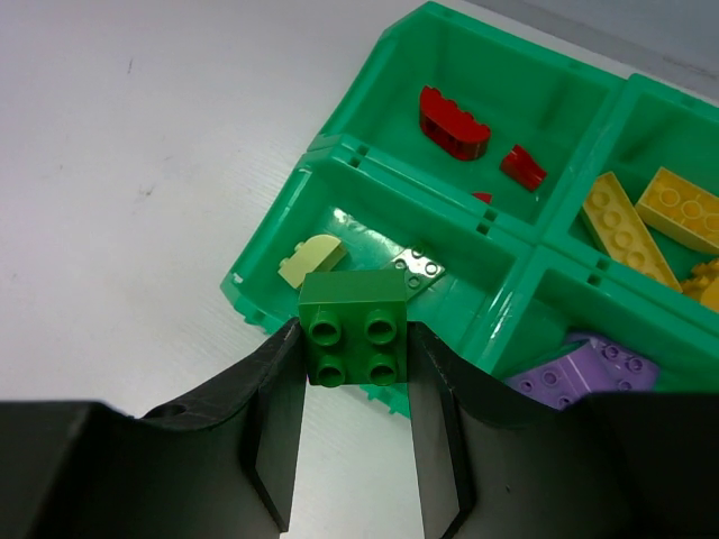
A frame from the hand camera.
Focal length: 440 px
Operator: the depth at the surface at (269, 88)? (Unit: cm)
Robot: 39.2 centimetres
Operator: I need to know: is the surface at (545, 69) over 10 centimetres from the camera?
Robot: Yes
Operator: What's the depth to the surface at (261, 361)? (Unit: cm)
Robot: 10.4 centimetres
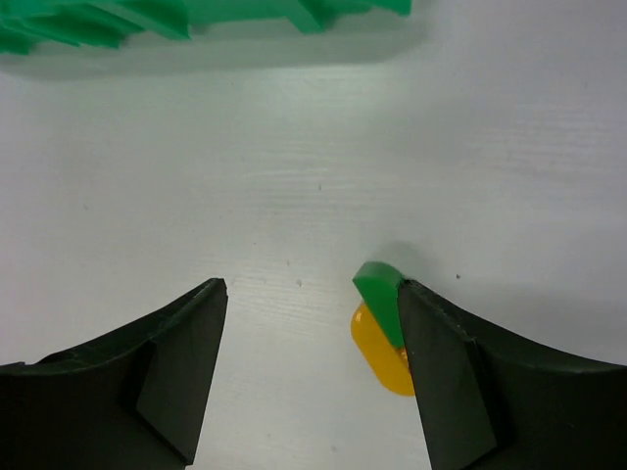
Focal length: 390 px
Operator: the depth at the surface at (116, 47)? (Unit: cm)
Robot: 27.1 centimetres
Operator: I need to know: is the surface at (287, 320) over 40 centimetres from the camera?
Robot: No
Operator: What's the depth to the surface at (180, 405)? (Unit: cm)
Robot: 10.2 centimetres
